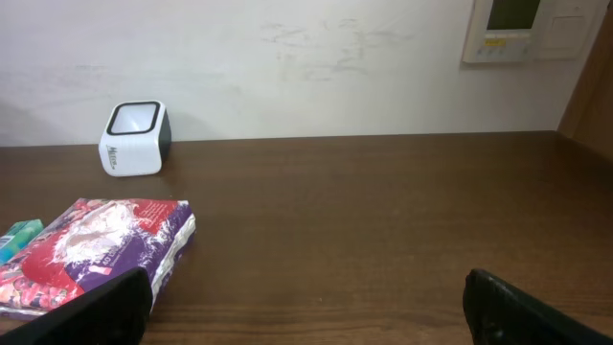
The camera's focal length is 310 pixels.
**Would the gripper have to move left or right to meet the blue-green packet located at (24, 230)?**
left

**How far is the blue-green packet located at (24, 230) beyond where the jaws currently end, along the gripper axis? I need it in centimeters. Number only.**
17.8

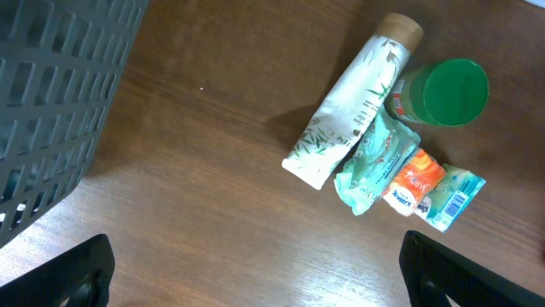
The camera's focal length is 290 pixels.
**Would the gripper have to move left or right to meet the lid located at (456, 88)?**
right

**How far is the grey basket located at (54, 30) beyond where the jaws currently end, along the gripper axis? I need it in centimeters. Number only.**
11.3

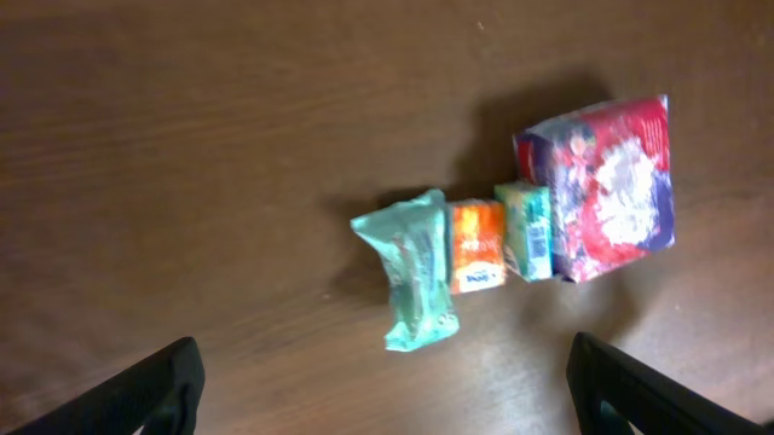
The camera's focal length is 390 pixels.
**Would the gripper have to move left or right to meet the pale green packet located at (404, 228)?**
right

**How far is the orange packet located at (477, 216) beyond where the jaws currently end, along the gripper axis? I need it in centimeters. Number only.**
22.0

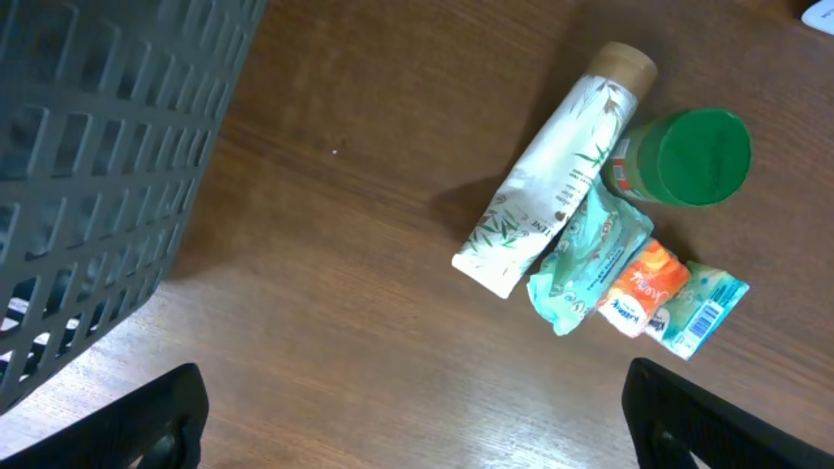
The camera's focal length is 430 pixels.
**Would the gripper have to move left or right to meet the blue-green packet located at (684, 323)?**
right

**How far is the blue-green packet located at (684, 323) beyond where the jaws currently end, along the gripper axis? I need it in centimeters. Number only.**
19.9

